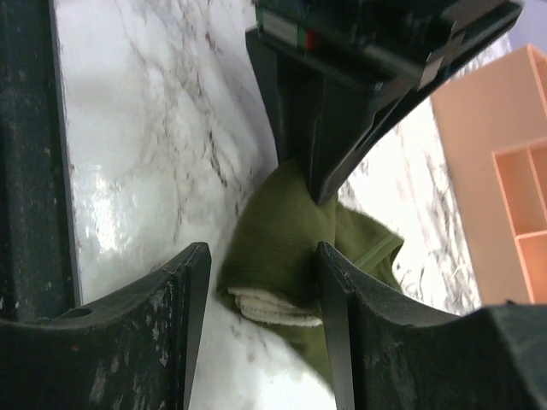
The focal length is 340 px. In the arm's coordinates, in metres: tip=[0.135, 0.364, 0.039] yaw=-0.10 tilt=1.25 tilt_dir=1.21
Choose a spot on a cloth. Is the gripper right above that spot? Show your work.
Cloth: pixel (267, 284)
Spot straight below the gripper: (263, 251)
Error right in the image: about -0.002 m
Error up in the image: about -0.014 m
Image right, in the arm's axes = (cos(yaw), sin(yaw)) = (cos(-0.10), sin(-0.10)) = (0.995, -0.100)
Image up, in the arm's axes = (-sin(yaw), cos(yaw)) = (0.100, 0.995)
Move = error right * image right + error up * image up = -0.002 * (0.995, -0.100) + (-0.014) * (0.100, 0.995) = (-0.003, -0.014) m
New position = tip + move = (0.135, 0.364) + (-0.003, -0.014) = (0.132, 0.350) m
Distance to move = sqrt((-0.003)^2 + (-0.014)^2) = 0.014 m
Lined up (within 0.02 m)? 0.014 < 0.02, so yes
